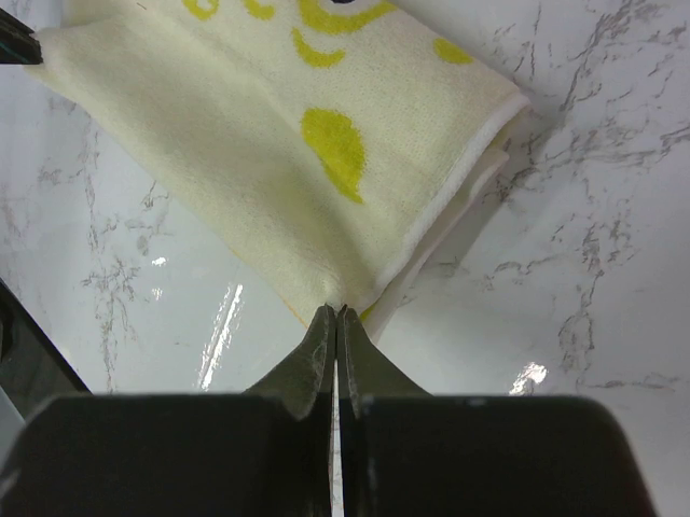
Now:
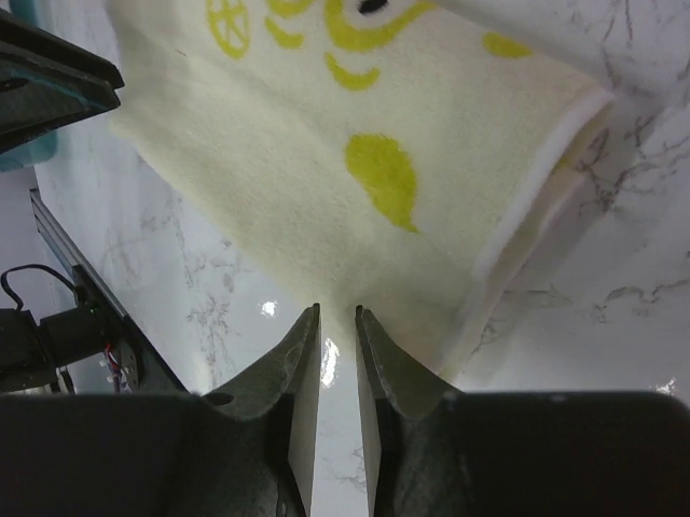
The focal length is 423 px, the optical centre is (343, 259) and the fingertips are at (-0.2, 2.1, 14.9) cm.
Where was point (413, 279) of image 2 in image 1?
[348, 244]
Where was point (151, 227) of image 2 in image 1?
[52, 181]
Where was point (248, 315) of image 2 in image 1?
[162, 279]
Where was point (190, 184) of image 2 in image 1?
[125, 131]
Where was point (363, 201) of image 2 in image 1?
[314, 169]
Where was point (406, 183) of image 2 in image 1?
[356, 157]
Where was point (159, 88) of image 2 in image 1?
[107, 31]
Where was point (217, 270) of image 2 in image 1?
[131, 232]
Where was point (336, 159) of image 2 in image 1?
[293, 128]
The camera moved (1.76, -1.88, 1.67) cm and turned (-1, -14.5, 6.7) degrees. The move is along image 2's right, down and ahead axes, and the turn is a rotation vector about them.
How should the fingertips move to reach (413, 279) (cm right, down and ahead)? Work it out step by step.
Match in image 1: (348, 244)
Lens distortion: small
Corrected for the turn = (348, 244) rotated by (1, 14.5, -6.7) degrees = (455, 229)
Disparity in y = 229 - 279 = -50 px
Pixels from centre = 229 - 259 = -30 px
Depth = (focal length * move down - pixels from centre * move ahead) / disparity = (423 * (-1.88) - (-30) * 1.67) / (-50) = (-795.24 - (-50.1)) / (-50) = -745.14 / (-50) = 14.9 cm
Right of the camera = (x - centre x) * depth / focal length = (413 - 343) * 14.9 / 423 = 2.5 cm
Down from the camera = (y - centre y) * depth / focal length = (279 - 259) * 14.9 / 423 = 0.7 cm
From the fingertips = (right, down, depth) - fingertips = (2.5, 0.7, 14.9) - (-0.2, 2.1, 14.9) = (2.7, -1.4, 0.0) cm
Between the fingers? maybe
